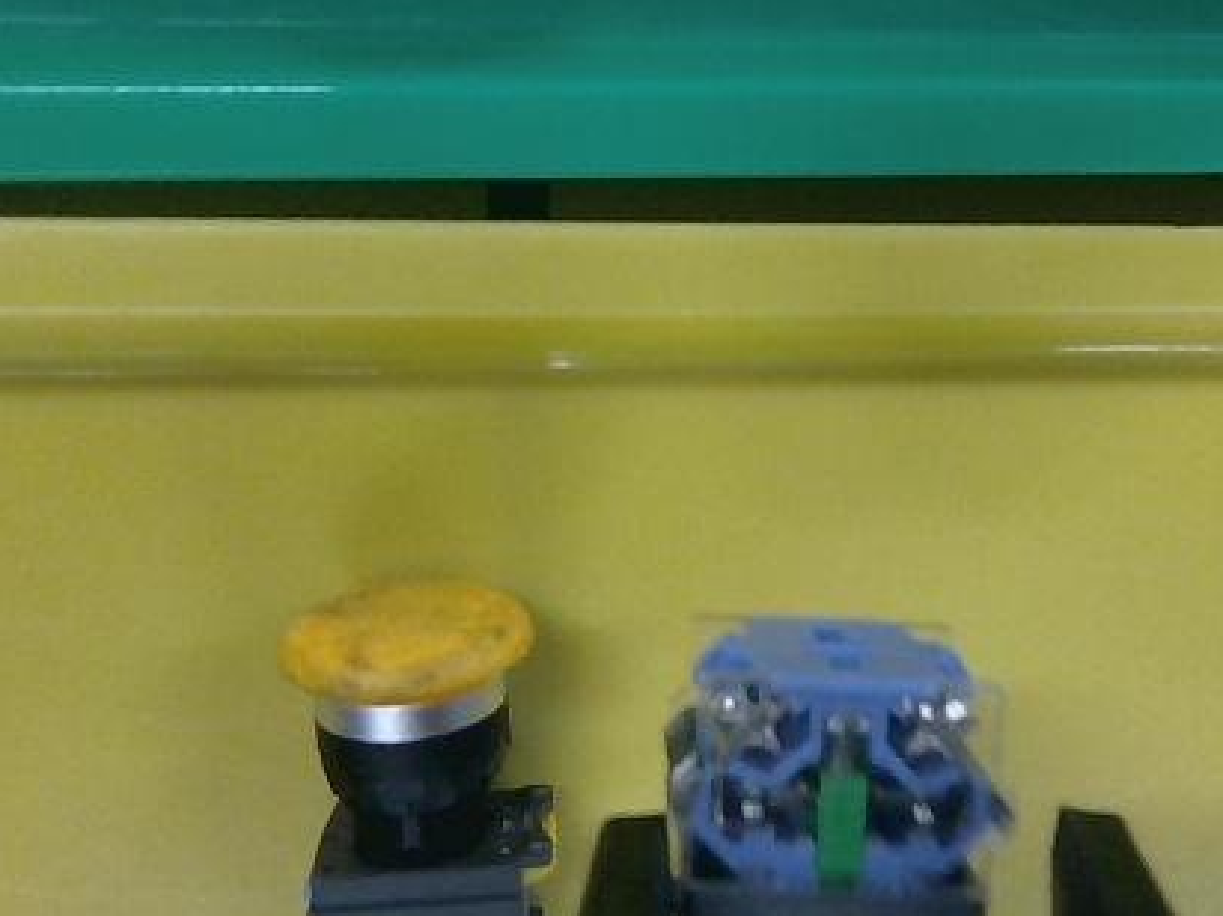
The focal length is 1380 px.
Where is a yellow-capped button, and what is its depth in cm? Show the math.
Pixel: (406, 643)
Opposite edges: (284, 642), (531, 642)
Apparent span = 531 − 284 = 247 px
Physical span ≈ 3.7 cm
Depth = focal length × physical span / apparent span = 1380 × 3.7 / 247 = 20.7 cm
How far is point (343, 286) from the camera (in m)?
0.197
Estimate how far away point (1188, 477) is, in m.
0.252
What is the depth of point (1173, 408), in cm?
24.9
